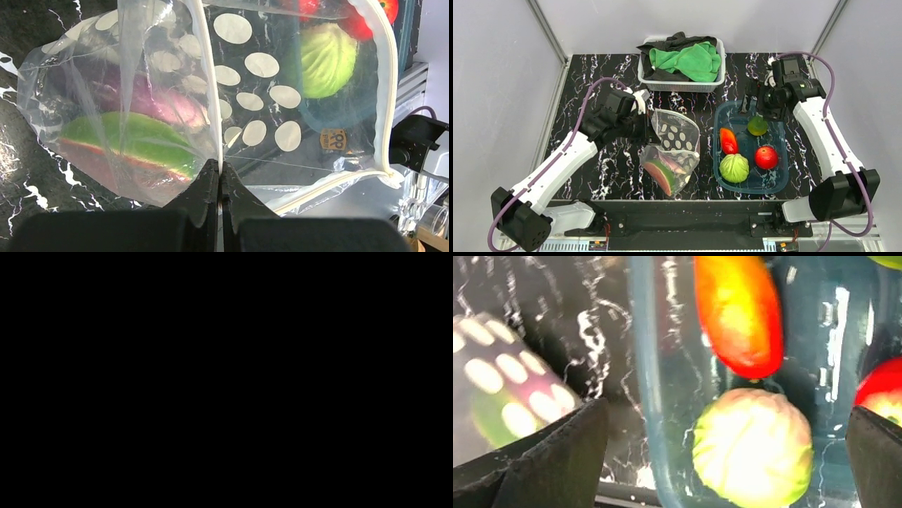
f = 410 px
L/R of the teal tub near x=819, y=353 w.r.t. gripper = Right
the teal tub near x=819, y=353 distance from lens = 33.6 cm
